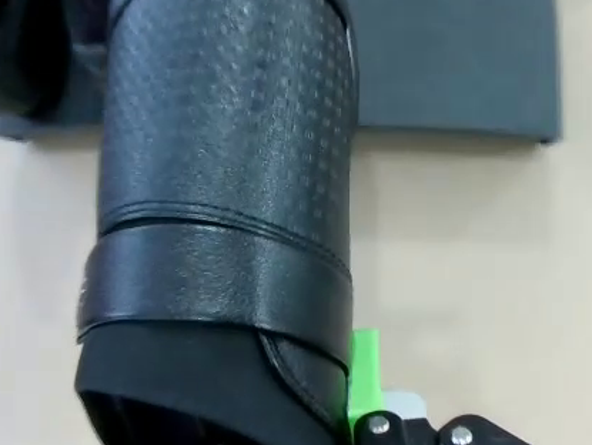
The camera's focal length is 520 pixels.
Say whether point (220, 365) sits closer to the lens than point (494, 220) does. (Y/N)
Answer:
Y
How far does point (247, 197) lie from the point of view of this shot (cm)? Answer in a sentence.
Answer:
The depth is 10.9cm.
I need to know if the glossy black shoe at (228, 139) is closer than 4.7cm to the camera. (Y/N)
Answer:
N
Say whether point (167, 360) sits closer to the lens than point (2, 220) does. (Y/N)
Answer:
Y
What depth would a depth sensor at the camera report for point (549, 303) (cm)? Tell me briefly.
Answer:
Roughly 35.2cm.
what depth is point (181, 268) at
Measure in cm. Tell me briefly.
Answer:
10.2cm from the camera.
